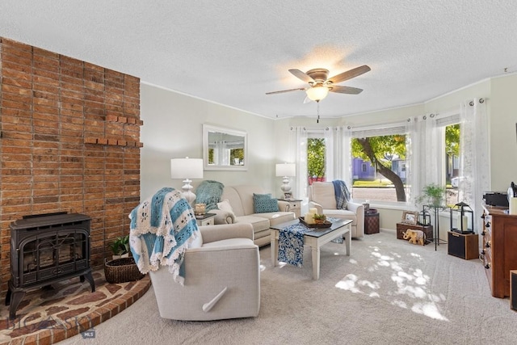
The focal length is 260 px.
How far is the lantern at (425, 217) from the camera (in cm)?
464.8
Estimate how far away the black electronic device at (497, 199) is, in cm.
310.2
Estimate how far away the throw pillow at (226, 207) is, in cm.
389.3
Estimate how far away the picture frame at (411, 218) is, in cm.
472.3
